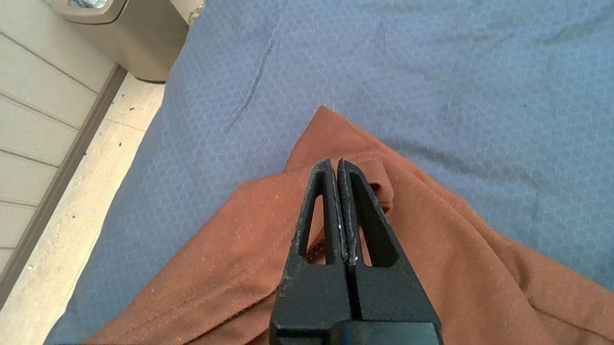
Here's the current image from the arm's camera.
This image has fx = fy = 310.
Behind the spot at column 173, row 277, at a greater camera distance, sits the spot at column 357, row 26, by 7.9 cm.
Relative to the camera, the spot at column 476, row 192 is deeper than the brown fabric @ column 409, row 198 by 3.4 cm.
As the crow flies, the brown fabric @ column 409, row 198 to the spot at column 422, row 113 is 8.9 cm.
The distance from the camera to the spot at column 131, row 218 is 24.9 cm.
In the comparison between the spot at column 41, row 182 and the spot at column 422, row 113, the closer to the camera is the spot at column 422, row 113.
